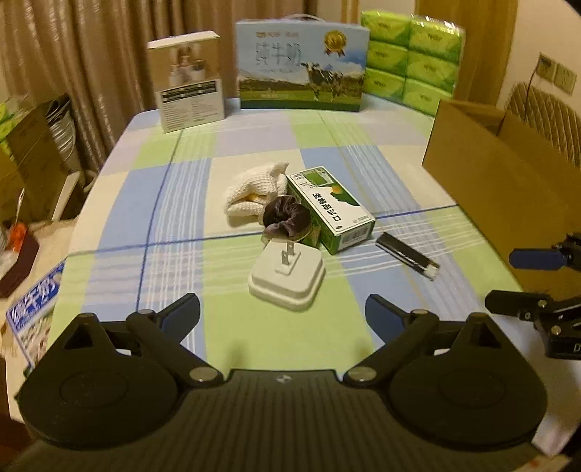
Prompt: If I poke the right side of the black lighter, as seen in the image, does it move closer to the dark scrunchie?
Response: Yes.

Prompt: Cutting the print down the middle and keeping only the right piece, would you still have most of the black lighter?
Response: Yes.

